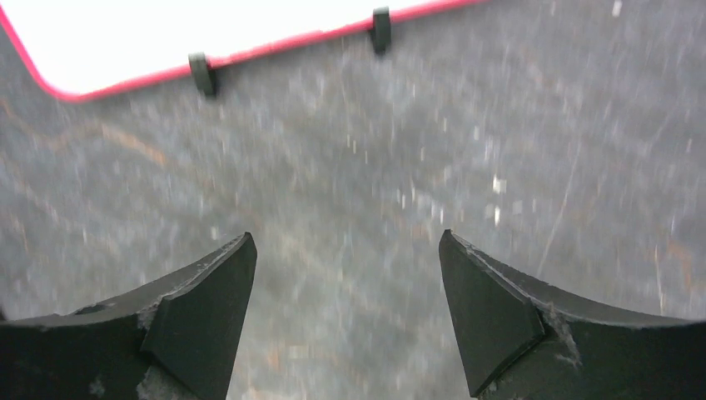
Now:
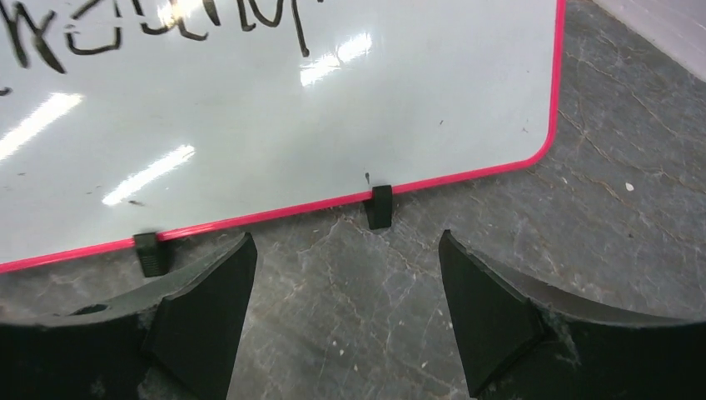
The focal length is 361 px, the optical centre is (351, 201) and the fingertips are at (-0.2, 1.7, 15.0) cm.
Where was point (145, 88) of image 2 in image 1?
out of view
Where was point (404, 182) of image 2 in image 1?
[400, 6]
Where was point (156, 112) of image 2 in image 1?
out of view
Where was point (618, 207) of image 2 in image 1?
[604, 21]
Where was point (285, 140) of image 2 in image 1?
out of view
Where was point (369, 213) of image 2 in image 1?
[372, 38]
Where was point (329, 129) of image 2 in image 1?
out of view
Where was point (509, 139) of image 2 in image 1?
out of view
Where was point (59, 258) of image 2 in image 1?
[133, 86]
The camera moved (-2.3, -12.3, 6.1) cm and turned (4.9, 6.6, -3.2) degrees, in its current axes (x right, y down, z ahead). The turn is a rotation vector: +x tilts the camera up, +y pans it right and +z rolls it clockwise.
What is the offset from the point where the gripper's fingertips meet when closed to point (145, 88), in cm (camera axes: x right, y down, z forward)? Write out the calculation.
Same point in image 1: out of view, so can't triangulate
Depth by eye ≈ 20.1 cm
Right of the camera = (x - centre x) × depth / focal length = (145 - 351) × 20.1 / 361 = -11.5 cm
Down from the camera = (y - centre y) × depth / focal length = (88 - 201) × 20.1 / 361 = -6.3 cm
Offset = (right, down, depth) - fingertips = (-11.5, -6.3, 20.1) - (-0.2, 1.7, 15.0) = (-11.3, -8.0, 5.1) cm
Between the fingers? no
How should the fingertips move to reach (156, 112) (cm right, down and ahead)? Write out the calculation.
Same point in image 1: out of view, so can't triangulate
Depth by eye ≈ 20.6 cm
Right of the camera = (x - centre x) × depth / focal length = (156 - 351) × 20.6 / 361 = -11.1 cm
Down from the camera = (y - centre y) × depth / focal length = (112 - 201) × 20.6 / 361 = -5.1 cm
Offset = (right, down, depth) - fingertips = (-11.1, -5.1, 20.6) - (-0.2, 1.7, 15.0) = (-10.9, -6.8, 5.6) cm
Between the fingers? no
